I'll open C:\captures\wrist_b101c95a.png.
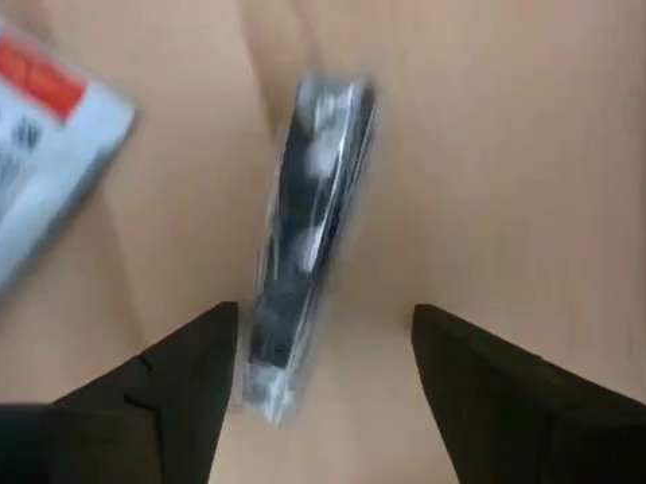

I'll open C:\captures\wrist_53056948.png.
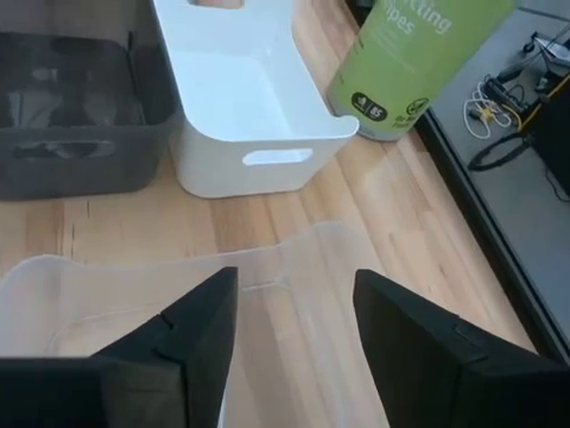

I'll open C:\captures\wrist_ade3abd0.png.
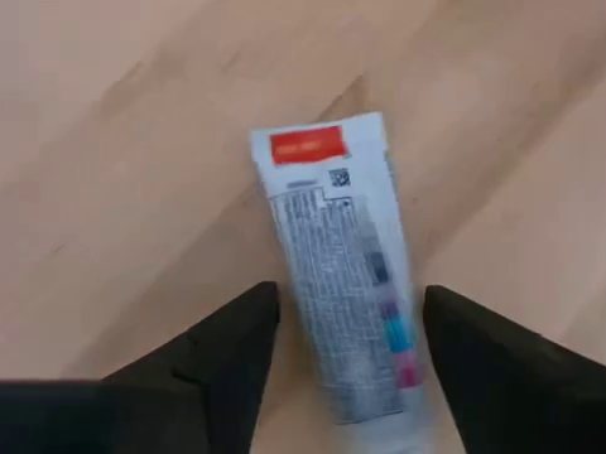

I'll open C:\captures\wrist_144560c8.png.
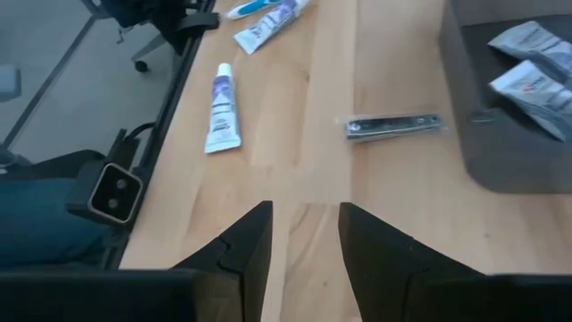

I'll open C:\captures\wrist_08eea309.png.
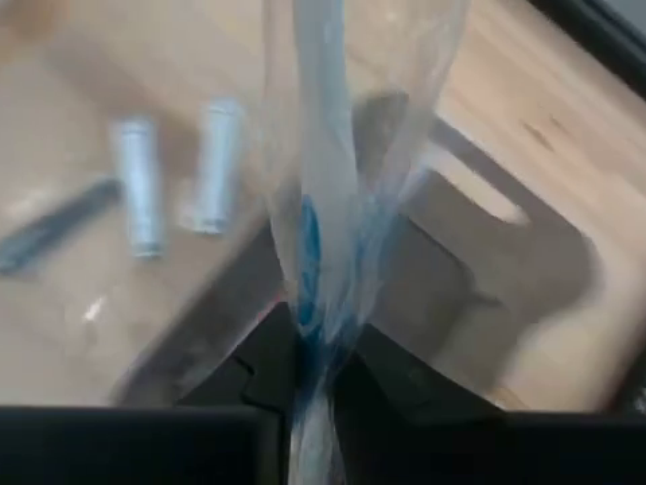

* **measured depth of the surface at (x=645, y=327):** 31 cm
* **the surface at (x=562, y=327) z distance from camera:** 29 cm
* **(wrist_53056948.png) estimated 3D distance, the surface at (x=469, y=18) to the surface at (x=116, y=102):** 30 cm
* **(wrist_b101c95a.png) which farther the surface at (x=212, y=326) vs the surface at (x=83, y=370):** the surface at (x=83, y=370)
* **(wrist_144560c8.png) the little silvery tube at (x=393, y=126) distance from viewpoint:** 24 cm
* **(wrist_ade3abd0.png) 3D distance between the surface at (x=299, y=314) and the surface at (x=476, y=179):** 6 cm
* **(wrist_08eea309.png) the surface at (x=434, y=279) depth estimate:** 28 cm
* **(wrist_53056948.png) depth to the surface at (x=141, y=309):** 25 cm
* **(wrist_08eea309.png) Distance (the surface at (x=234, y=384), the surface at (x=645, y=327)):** 33 cm
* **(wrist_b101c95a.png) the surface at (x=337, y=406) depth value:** 12 cm
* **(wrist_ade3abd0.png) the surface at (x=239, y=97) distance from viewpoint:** 11 cm
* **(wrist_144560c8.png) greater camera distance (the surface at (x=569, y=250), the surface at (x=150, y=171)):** the surface at (x=150, y=171)
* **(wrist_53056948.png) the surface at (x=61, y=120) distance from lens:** 30 cm
